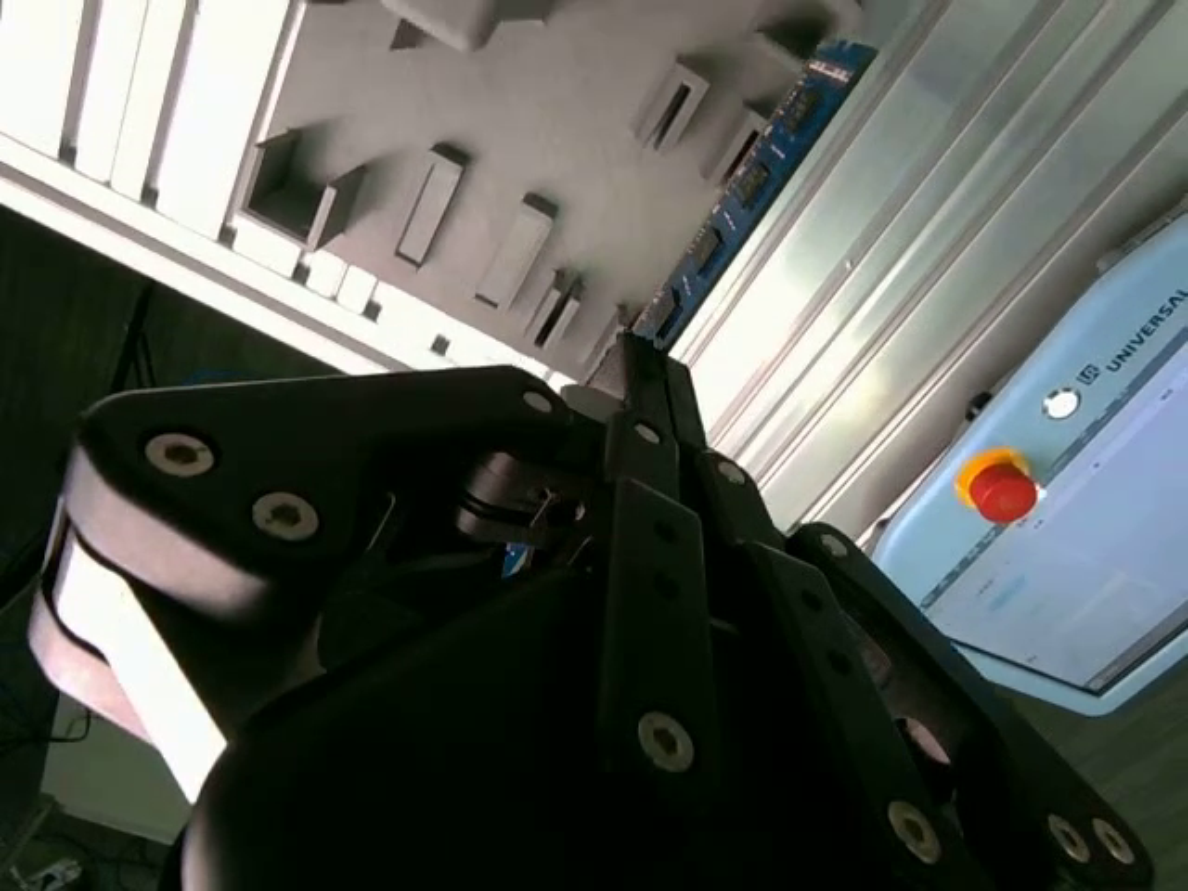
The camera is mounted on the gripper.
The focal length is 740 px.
Give the red button's coordinates in the camera frame, in m, with axes x right, y down, z forward. 0.201, 0.026, 0.356
